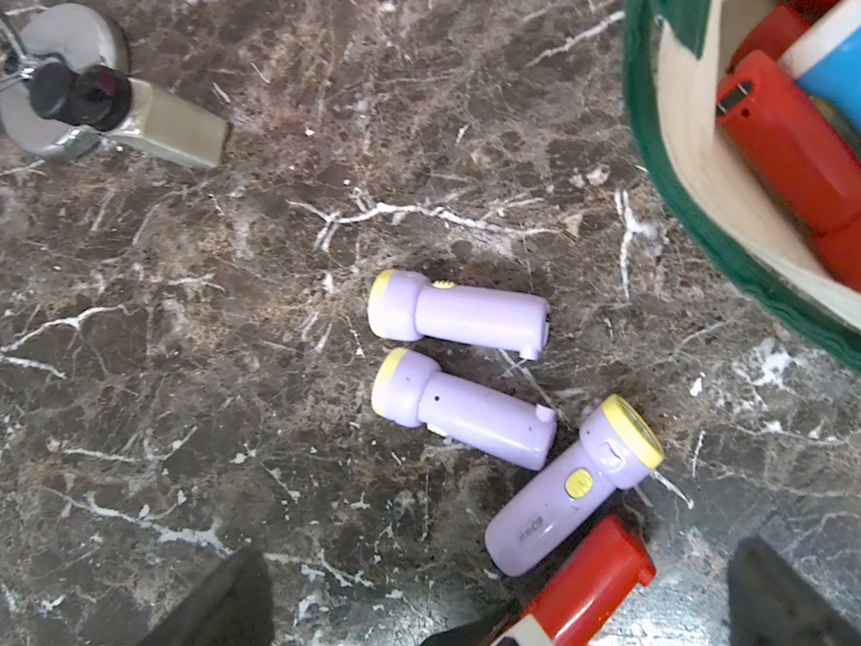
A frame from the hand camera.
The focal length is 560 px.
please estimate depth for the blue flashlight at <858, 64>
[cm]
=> 25.7 cm
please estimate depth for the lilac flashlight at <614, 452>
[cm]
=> 32.2 cm
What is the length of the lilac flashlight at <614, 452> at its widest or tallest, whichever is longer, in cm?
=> 12.3 cm
